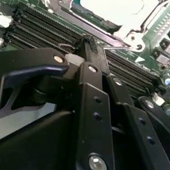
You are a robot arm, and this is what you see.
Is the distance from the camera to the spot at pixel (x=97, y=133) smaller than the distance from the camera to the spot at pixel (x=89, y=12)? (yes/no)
Yes

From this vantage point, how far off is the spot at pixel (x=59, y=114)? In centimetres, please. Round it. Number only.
9

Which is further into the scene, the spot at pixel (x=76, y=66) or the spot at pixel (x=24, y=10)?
spot at pixel (x=24, y=10)

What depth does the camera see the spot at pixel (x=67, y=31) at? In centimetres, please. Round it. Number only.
19

